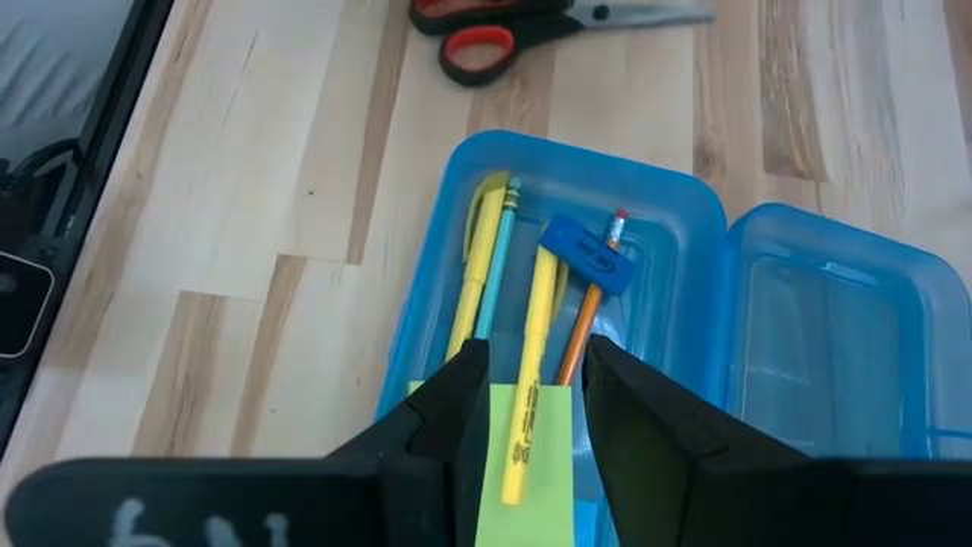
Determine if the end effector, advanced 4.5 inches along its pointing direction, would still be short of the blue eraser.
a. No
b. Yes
b

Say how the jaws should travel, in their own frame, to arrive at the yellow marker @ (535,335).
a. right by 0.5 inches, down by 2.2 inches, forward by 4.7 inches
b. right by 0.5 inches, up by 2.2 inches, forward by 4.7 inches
a

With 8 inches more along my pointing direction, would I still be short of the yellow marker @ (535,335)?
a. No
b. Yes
a

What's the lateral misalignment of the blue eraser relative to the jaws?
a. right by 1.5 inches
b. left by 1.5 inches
a

